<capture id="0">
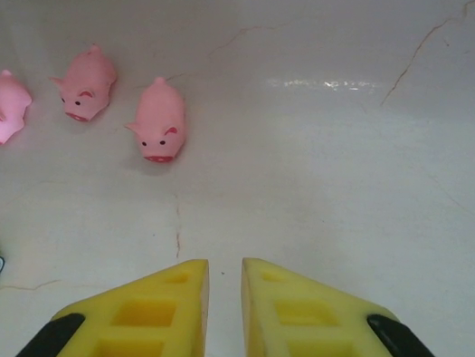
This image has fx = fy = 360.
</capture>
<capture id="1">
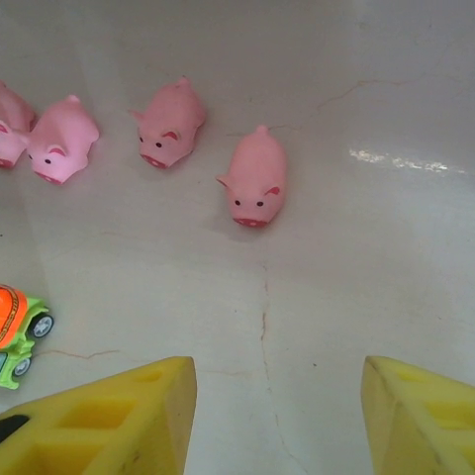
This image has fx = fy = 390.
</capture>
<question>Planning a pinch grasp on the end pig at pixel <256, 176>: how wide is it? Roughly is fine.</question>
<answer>Probably around 32mm.</answer>
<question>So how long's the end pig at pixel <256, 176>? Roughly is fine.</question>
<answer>About 44mm.</answer>
